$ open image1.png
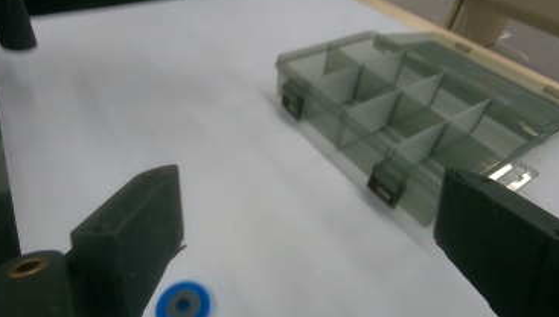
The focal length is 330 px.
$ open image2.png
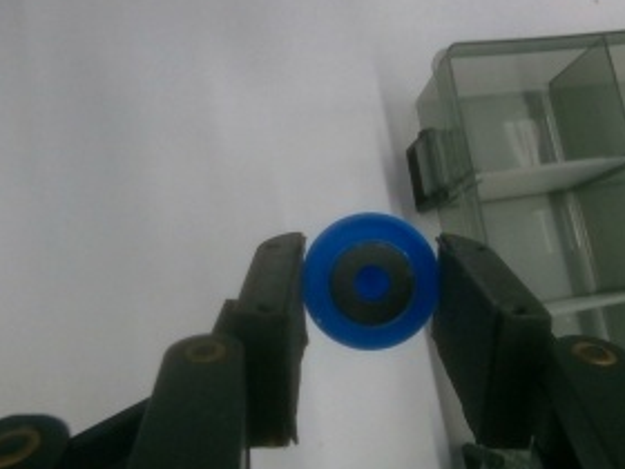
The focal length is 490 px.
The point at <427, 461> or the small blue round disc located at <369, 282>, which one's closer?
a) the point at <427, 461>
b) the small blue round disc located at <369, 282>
b) the small blue round disc located at <369, 282>
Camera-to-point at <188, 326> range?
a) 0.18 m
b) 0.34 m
a) 0.18 m
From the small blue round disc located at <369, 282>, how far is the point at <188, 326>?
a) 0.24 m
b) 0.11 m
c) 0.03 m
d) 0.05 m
b) 0.11 m
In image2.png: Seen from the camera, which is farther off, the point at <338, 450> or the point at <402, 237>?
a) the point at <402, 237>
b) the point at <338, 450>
b) the point at <338, 450>
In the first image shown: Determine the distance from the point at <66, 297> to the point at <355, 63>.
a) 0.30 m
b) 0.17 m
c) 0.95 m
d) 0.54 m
a) 0.30 m
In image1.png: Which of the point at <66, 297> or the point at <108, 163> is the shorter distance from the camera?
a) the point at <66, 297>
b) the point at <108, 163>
a) the point at <66, 297>
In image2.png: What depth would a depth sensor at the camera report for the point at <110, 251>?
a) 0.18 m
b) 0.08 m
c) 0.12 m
a) 0.18 m
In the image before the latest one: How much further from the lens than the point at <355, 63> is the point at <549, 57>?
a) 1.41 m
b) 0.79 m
a) 1.41 m
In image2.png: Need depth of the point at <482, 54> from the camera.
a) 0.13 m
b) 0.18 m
b) 0.18 m
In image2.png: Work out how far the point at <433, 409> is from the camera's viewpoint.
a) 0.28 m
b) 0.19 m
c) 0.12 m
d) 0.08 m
b) 0.19 m
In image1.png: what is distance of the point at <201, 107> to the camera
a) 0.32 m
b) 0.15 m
a) 0.32 m
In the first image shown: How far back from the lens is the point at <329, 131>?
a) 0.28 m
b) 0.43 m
a) 0.28 m
